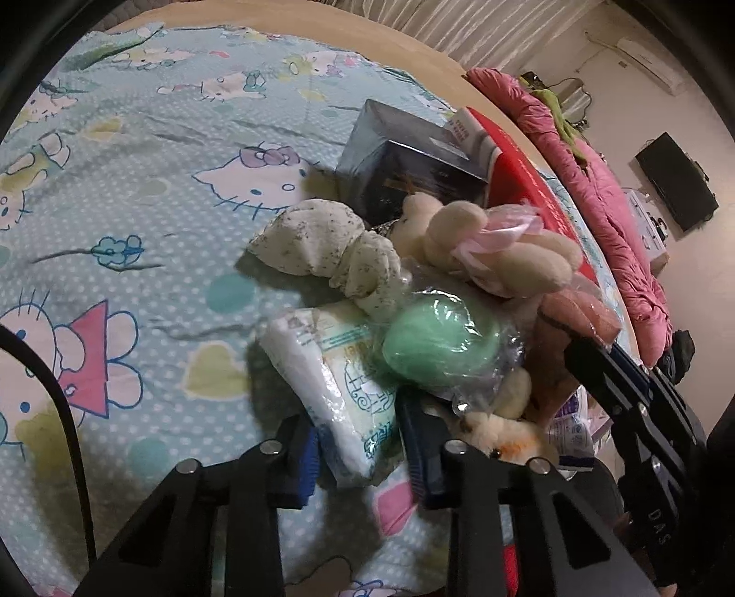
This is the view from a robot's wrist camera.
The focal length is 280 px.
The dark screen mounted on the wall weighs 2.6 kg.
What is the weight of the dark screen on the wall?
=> 2.6 kg
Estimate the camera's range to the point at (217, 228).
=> About 0.126m.
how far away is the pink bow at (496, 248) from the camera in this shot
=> About 0.096m.
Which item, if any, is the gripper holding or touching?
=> The gripper's fingers appear to be at the white plastic-wrapped pack, though a firm grip can't be confirmed.
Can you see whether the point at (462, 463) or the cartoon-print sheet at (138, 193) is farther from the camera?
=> The cartoon-print sheet at (138, 193).
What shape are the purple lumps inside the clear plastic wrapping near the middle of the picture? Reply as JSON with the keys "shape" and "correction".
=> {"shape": "rounded", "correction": "The item in the clear plastic wrapping is green, not purple."}
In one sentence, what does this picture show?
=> A black gripper reaches over a bed with a cartoon-print sheet, where soft toys, wrapped items and boxes are piled together, with a bright pink quilt in the background.
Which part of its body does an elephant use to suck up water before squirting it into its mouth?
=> An elephant uses its trunk to suck up water.
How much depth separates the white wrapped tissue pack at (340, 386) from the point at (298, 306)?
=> About 0.033m.
